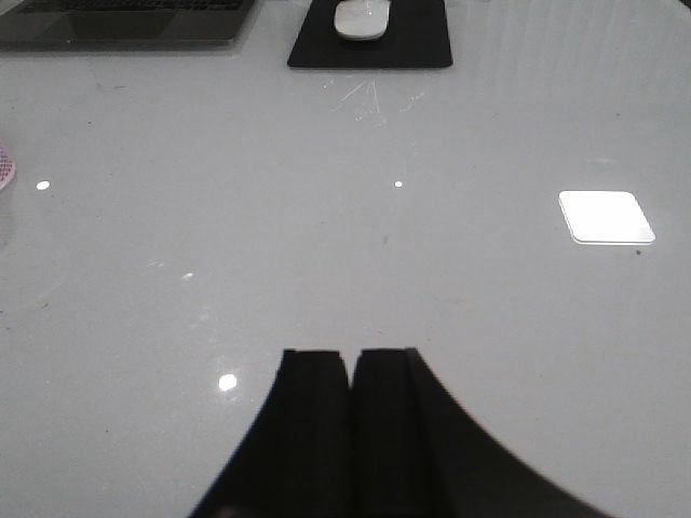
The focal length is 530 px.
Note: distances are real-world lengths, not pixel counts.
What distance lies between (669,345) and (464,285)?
0.106 m

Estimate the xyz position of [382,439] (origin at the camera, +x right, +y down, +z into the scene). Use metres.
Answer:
(0.006, 0.031, 0.085)

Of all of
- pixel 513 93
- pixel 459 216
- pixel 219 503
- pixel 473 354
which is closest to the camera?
pixel 219 503

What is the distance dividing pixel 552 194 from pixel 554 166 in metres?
0.036

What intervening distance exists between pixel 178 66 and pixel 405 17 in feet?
0.870

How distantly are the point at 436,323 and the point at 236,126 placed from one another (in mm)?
259

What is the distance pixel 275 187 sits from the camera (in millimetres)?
386

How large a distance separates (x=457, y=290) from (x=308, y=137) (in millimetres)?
198

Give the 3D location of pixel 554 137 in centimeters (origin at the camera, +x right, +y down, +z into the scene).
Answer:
(16.8, -8.6, 42.3)

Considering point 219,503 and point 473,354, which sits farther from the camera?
point 473,354

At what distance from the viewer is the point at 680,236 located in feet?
1.091

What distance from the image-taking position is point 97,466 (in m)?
0.235

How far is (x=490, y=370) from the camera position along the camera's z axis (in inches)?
10.41

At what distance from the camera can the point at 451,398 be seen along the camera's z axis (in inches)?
3.67

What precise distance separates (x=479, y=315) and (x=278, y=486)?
235 millimetres

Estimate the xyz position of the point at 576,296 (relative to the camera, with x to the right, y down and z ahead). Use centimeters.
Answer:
(13.1, 2.8, 30.0)

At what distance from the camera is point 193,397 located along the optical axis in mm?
259

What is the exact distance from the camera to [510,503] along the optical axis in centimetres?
6.4

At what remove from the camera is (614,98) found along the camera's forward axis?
46.6 centimetres

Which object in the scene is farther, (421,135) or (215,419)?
(421,135)

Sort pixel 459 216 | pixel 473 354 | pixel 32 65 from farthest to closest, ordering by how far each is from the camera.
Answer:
pixel 32 65 > pixel 459 216 > pixel 473 354

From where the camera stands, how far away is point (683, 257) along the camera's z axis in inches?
12.58

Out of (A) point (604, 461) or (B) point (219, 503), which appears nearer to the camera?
(B) point (219, 503)
